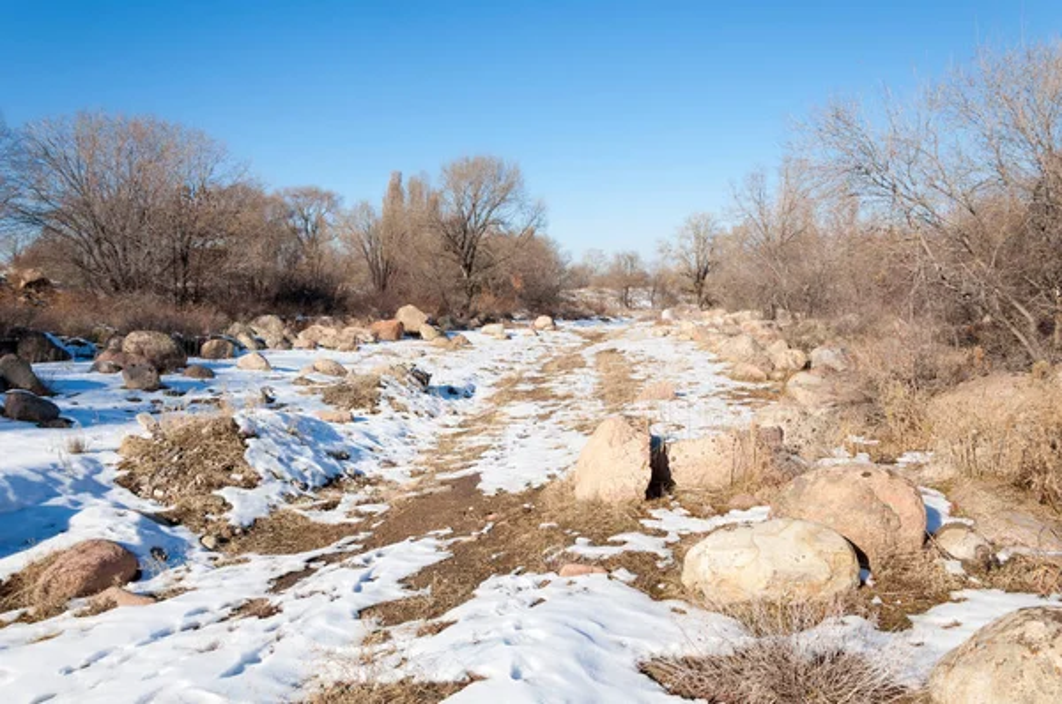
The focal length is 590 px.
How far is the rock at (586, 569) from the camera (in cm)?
444.9
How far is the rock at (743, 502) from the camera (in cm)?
554.3
